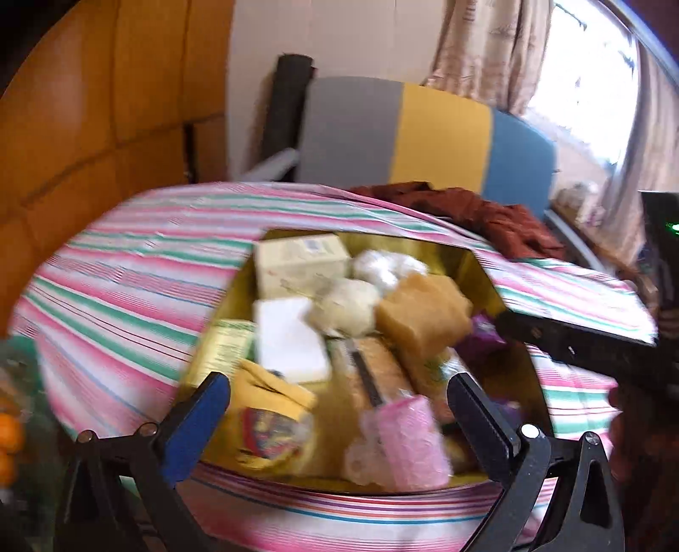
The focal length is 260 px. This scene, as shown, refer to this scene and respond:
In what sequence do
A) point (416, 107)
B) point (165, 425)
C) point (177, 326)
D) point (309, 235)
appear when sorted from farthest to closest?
point (416, 107), point (309, 235), point (177, 326), point (165, 425)

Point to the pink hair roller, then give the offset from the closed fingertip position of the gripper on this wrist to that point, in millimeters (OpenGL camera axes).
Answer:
[408,446], offset (40, -49, 6)

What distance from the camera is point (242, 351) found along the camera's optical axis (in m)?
0.19

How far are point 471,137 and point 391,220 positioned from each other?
0.72m

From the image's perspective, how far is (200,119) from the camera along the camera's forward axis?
2.860 ft

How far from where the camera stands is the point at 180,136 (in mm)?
790

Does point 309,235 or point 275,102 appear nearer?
point 309,235

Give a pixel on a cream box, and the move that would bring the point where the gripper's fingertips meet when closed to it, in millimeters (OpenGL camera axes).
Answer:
[301, 263], offset (-36, 69, -131)

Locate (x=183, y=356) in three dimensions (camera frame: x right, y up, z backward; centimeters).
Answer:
(-15.2, -5.9, -22.0)

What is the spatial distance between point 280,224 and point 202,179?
0.93 metres

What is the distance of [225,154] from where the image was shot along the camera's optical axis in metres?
1.19

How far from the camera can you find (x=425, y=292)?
8.77 inches

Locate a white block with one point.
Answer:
(289, 336)

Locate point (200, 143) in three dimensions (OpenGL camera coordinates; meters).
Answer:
(-0.633, 0.711, -0.931)

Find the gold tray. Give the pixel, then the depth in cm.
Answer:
[463, 269], 32.2 cm

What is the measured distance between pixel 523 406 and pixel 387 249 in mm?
242

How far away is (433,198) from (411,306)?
1.322ft

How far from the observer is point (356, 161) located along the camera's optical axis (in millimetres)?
920

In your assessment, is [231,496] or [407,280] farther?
[407,280]

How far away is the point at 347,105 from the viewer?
816 millimetres

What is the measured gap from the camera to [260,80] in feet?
3.06
